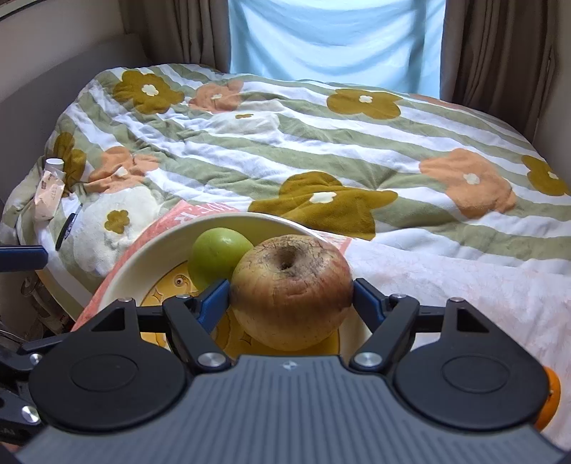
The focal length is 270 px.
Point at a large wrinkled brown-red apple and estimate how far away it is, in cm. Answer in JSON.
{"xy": [292, 284], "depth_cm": 11.7}
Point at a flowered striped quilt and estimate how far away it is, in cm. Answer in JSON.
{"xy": [415, 173], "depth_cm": 59.7}
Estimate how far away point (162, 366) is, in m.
0.050
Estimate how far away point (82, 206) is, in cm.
58.5
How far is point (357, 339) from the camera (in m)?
0.136
